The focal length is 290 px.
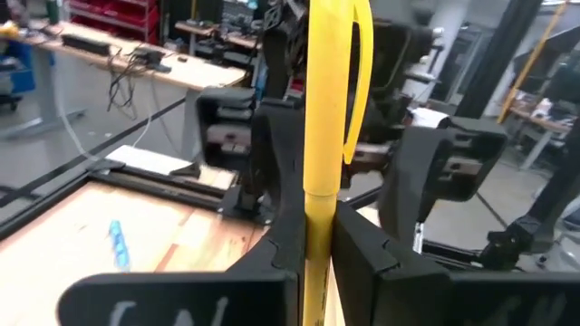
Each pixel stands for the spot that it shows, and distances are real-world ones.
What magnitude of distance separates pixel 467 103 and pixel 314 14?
0.555 meters

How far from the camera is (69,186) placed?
24.03 inches

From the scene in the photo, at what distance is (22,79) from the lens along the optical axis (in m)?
2.555

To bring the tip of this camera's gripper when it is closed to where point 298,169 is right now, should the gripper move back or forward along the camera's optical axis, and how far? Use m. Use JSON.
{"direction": "forward", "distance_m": 0.038}

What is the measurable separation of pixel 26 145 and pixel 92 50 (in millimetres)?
965

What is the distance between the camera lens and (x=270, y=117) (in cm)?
15.8

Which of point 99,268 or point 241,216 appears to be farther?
point 241,216

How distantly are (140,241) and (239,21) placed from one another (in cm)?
418.9

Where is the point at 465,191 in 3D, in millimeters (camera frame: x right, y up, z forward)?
(115, -17, 194)

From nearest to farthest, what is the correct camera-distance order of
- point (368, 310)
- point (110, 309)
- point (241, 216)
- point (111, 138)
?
point (110, 309)
point (368, 310)
point (241, 216)
point (111, 138)

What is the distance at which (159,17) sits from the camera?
4094 millimetres

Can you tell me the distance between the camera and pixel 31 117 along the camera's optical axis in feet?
8.032

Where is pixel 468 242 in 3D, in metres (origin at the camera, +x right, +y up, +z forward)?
(1.413, -0.615, 2.340)

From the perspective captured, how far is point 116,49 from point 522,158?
531.6 cm

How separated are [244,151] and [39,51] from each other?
275.8 cm

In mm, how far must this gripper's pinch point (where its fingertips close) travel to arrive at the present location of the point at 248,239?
541

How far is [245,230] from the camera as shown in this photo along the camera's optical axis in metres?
0.643

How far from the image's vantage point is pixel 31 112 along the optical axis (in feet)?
8.261

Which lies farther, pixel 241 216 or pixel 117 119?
pixel 117 119

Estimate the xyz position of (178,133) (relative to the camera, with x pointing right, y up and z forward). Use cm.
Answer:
(-107.8, 30.7, 278.6)

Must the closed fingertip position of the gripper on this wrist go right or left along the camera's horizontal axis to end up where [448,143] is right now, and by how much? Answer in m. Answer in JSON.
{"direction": "right", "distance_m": 0.080}

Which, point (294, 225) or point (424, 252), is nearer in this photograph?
point (294, 225)

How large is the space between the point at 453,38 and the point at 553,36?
1478 millimetres

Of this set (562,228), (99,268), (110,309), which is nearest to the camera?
(110,309)

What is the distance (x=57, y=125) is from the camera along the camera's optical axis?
7.863ft

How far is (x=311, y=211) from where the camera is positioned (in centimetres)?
9.0

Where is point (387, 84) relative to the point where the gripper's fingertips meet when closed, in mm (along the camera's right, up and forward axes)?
(48, 69, 70)
